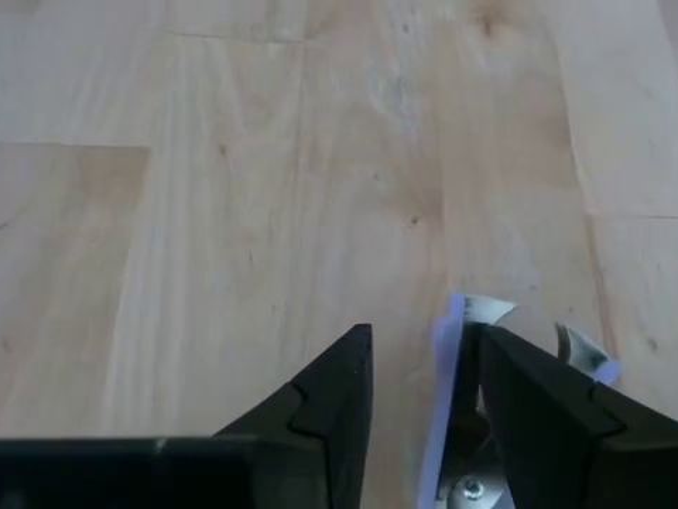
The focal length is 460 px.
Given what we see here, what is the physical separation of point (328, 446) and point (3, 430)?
0.104m

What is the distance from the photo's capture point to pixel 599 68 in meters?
0.160

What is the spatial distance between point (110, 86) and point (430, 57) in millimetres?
109

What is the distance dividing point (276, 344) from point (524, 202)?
0.088 metres

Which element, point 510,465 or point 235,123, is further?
point 235,123

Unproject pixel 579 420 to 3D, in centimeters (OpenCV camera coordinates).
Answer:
(3.3, 2.3, 6.0)

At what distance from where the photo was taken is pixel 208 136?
0.493 ft

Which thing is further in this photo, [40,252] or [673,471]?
[40,252]

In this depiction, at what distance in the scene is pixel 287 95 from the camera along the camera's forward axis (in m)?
0.156

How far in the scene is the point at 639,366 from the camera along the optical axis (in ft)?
0.401

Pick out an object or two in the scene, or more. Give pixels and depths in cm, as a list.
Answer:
- remover (451, 371): 12.0 cm

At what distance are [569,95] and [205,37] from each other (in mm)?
130

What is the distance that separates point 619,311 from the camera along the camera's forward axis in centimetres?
12.8

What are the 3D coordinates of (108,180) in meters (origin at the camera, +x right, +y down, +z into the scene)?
(-0.069, -0.022, 0.145)

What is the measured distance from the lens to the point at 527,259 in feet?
0.441

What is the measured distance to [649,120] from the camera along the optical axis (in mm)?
152

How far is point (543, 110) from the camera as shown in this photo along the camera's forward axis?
15.4cm

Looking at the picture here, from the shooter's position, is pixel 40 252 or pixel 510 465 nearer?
pixel 510 465
